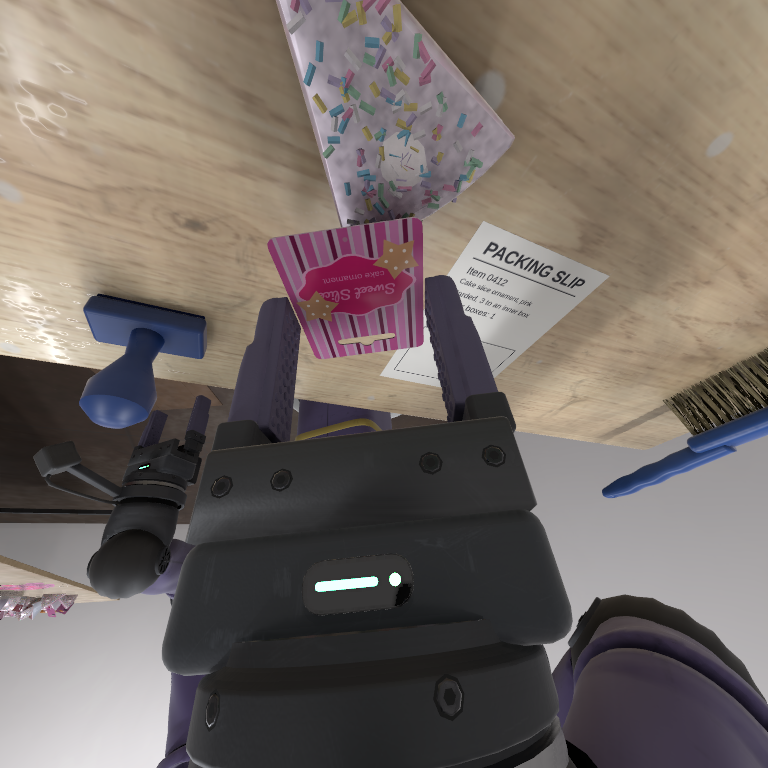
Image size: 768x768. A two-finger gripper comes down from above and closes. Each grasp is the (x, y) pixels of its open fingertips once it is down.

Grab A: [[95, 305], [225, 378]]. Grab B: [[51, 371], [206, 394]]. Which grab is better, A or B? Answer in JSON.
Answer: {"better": "B", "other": "misses"}

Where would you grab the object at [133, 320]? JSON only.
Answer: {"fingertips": [[63, 368], [194, 381]]}

